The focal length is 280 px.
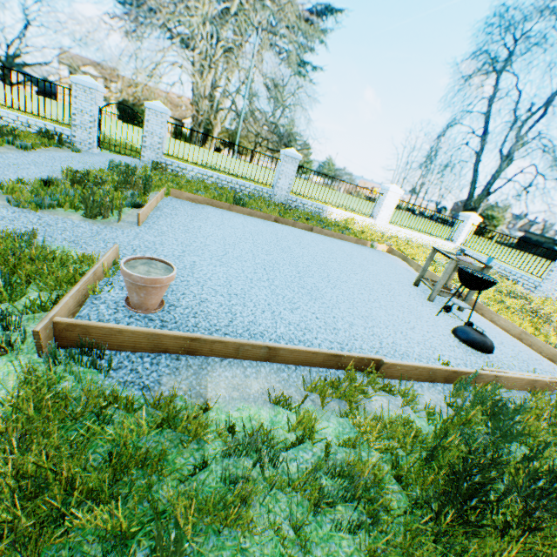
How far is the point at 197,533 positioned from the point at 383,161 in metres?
69.9

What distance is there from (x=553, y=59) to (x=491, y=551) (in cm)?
7142

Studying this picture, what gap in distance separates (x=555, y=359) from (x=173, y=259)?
6940 millimetres

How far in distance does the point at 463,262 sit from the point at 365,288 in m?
2.06

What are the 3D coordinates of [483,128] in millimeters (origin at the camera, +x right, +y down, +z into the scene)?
(39074, -28621, 53094)

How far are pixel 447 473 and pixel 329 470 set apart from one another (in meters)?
0.96

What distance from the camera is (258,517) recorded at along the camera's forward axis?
5.38ft

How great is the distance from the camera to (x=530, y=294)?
39.1 ft

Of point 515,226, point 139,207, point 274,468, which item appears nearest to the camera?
point 274,468

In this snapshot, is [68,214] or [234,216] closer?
[68,214]

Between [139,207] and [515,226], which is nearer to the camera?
[139,207]

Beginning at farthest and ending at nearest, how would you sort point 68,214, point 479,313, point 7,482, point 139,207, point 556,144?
point 556,144 > point 479,313 > point 139,207 > point 68,214 > point 7,482

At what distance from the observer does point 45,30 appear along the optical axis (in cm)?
4419

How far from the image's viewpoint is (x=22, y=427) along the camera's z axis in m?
1.54

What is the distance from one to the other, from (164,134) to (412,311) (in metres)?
11.2

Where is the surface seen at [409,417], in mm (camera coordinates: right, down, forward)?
(1310, 1388, 2785)

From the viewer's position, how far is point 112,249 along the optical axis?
355 centimetres

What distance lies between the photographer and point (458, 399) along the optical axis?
3.28 metres

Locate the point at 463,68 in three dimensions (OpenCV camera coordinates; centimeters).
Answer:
(3335, -3790, 5022)

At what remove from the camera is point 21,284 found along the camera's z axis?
8.99ft

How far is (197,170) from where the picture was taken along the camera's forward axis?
11836 mm

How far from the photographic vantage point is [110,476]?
1.50m
